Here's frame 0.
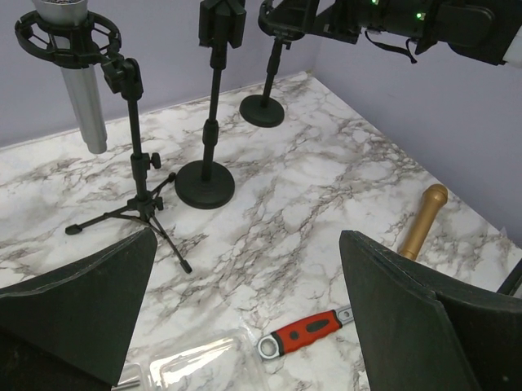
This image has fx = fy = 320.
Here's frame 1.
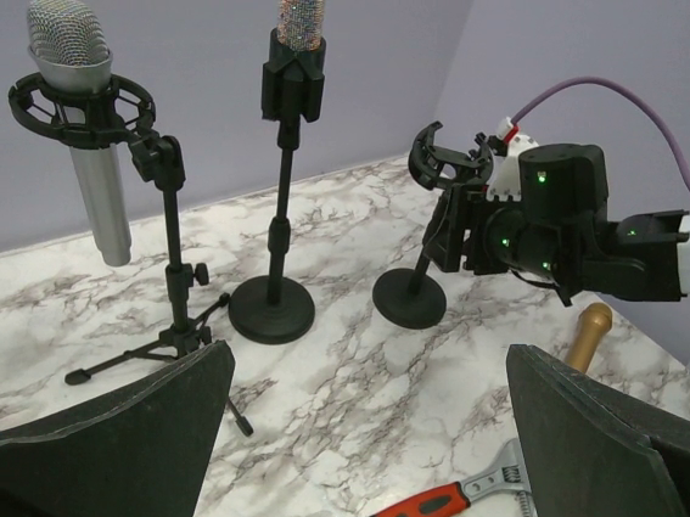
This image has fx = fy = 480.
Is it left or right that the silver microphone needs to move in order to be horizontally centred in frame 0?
right
